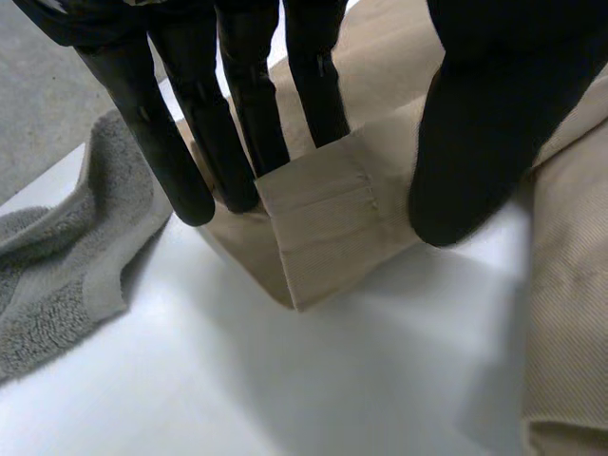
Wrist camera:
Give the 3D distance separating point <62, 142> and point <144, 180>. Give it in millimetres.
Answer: Estimated: 385 mm.
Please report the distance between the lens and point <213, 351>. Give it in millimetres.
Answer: Somewhere near 155 mm.
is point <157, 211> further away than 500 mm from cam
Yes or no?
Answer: No.
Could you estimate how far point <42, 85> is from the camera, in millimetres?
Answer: It's 522 mm away.
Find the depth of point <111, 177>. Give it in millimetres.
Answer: 285 mm or so.
